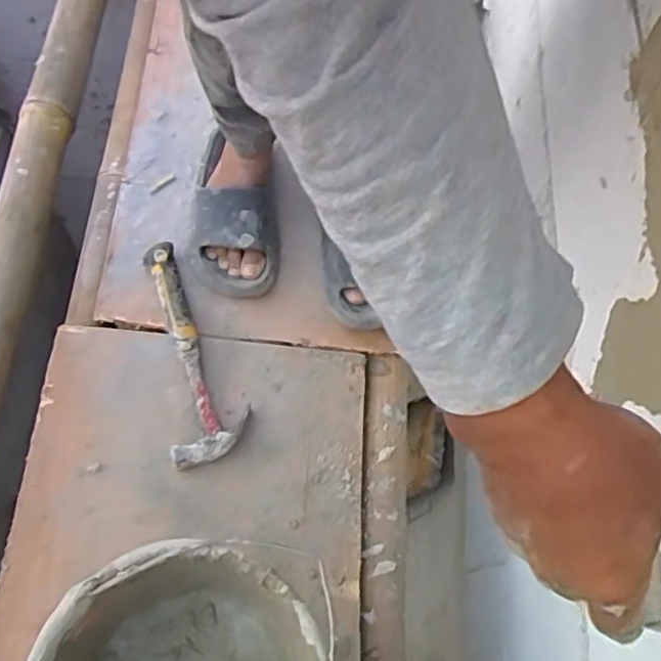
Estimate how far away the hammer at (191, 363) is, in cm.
80.7
